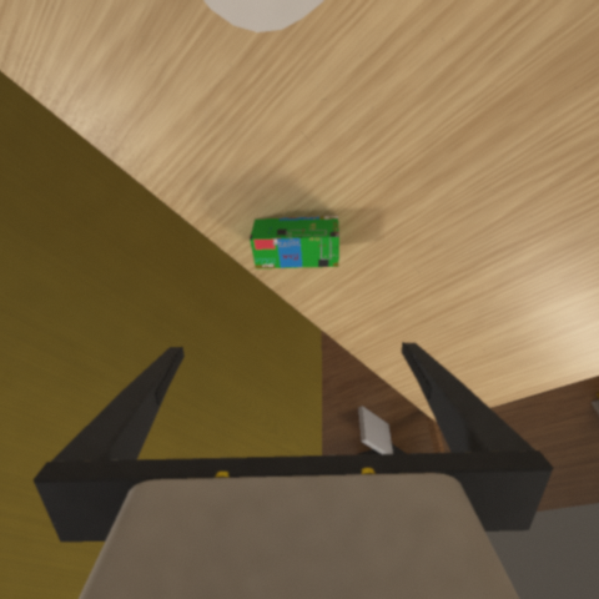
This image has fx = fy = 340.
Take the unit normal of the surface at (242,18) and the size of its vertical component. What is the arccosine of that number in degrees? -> 0
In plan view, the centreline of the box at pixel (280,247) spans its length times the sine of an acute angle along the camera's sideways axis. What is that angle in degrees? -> 84
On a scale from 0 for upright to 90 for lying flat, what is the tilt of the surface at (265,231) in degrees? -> 0
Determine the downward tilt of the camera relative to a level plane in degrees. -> 46
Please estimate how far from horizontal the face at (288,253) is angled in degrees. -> 0
